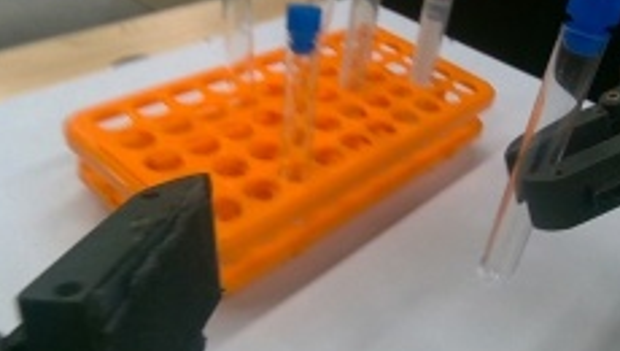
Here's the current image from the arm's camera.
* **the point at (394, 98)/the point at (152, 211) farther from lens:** point at (394, 98)
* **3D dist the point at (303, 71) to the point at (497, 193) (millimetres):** 175
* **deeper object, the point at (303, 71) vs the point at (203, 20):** point at (203, 20)
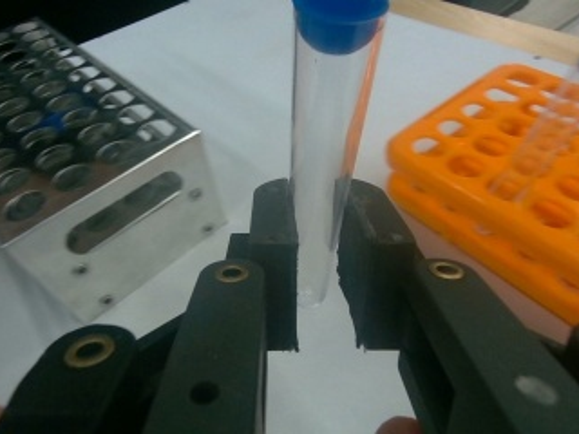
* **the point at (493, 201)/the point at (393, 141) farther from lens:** point at (393, 141)
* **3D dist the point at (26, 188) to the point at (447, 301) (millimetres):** 192
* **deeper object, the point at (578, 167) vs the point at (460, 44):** point at (460, 44)
